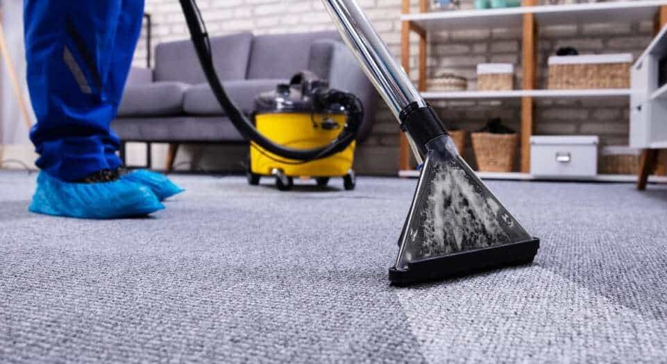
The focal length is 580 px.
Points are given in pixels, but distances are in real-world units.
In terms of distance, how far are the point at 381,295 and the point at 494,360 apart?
0.59ft

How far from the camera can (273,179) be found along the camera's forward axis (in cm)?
275

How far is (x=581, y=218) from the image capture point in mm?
1194

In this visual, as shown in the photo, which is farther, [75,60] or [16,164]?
[16,164]

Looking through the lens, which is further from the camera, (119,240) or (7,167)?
(7,167)

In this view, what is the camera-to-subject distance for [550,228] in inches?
40.9

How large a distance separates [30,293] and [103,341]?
18 cm

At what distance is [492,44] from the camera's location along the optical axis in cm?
317

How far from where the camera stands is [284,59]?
3289mm

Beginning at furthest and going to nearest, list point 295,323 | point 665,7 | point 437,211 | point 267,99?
1. point 665,7
2. point 267,99
3. point 437,211
4. point 295,323

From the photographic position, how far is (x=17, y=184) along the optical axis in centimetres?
219

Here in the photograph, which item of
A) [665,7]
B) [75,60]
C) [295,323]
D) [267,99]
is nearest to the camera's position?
[295,323]

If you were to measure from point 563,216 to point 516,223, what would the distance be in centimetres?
63

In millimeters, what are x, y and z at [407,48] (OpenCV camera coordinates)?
(376, -681, 2953)

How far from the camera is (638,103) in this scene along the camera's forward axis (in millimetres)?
2055

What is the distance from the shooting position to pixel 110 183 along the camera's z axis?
109 centimetres

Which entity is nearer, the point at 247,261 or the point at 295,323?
the point at 295,323

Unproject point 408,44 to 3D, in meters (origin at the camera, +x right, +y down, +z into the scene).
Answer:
(0.38, -0.70, 2.94)

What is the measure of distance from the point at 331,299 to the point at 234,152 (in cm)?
321

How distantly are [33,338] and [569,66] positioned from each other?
2.68 meters

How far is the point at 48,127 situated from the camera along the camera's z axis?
107 centimetres

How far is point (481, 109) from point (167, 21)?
221cm

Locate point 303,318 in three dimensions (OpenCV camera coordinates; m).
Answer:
(-0.02, 0.11, 0.47)
